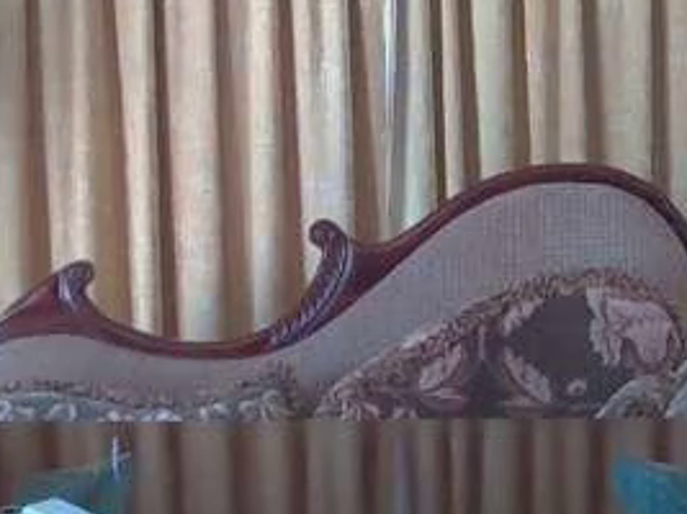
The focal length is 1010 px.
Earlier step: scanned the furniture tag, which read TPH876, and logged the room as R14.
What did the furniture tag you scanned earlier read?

TPH876

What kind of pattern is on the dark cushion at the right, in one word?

Floral

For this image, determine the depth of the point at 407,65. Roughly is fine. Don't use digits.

Nine feet

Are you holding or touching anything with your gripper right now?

No, I can't see my gripper holding or touching anything.

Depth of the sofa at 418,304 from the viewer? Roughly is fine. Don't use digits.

Seven feet

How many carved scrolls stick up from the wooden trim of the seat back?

Two

